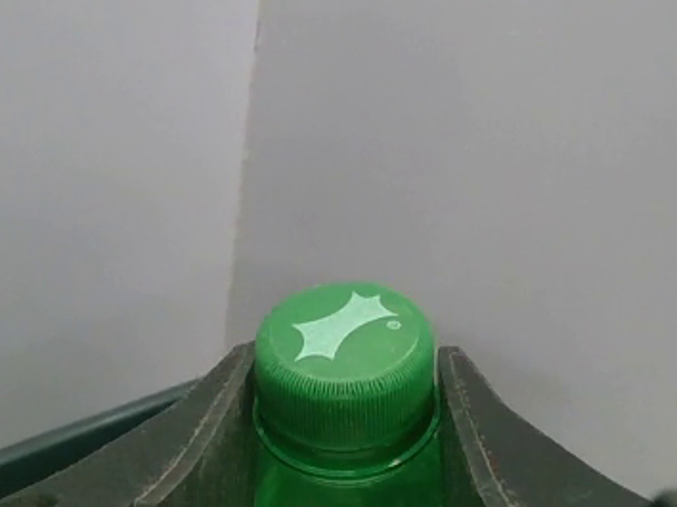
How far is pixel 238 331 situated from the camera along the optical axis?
70.7 cm

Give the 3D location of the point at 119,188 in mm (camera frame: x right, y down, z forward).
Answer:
(-146, -43, 511)

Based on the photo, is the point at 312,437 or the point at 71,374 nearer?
the point at 312,437

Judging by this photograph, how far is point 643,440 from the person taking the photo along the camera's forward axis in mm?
549

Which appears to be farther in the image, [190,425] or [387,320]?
[387,320]

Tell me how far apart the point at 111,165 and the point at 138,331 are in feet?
0.485

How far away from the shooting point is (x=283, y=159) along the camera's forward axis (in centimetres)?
62.3

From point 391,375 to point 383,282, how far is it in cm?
49.8

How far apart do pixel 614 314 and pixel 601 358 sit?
37 mm

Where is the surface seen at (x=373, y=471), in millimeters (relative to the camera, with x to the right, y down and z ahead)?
(6, 36, 123)

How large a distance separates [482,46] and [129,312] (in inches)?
12.68

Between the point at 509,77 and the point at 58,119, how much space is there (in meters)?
0.293

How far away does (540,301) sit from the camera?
0.557 metres

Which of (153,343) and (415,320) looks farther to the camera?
(153,343)

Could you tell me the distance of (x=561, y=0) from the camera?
48.5 cm

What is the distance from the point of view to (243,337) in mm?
704

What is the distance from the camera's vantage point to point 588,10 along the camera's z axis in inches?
18.86

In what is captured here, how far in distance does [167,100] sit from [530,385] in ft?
1.133

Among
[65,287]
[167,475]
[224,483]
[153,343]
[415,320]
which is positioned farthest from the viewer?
[153,343]

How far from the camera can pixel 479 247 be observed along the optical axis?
0.566 metres

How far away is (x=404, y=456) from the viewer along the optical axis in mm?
125

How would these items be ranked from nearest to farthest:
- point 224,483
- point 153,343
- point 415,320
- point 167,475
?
point 167,475 < point 224,483 < point 415,320 < point 153,343

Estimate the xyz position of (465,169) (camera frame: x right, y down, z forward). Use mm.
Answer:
(94, -62, 552)
